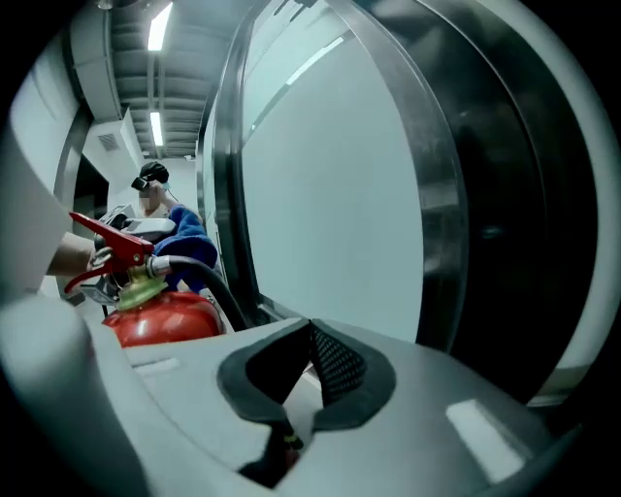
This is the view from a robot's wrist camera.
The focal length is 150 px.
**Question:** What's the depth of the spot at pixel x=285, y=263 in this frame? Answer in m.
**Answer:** About 0.398 m from the camera.

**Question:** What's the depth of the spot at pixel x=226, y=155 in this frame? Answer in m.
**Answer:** About 0.589 m from the camera.

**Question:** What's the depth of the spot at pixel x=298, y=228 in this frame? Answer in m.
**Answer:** About 0.334 m from the camera.

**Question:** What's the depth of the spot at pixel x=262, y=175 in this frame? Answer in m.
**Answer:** About 0.423 m from the camera.

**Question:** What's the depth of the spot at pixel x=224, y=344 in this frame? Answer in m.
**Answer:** About 0.063 m from the camera.

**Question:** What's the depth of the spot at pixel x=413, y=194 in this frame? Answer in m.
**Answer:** About 0.158 m from the camera.

